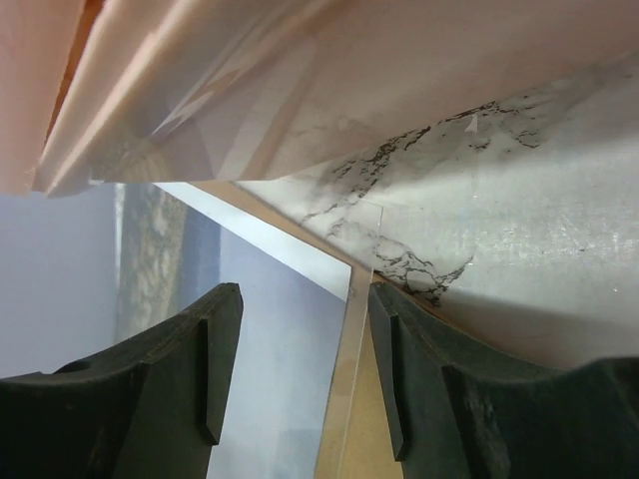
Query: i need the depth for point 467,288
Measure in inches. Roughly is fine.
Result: 5 in
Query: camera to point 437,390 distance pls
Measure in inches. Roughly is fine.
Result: 3 in
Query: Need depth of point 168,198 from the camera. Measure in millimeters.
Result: 349 mm
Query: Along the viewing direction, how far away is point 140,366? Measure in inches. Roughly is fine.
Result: 3 in
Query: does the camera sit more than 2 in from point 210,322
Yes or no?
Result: yes
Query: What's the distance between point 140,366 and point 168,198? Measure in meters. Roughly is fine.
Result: 0.30 m
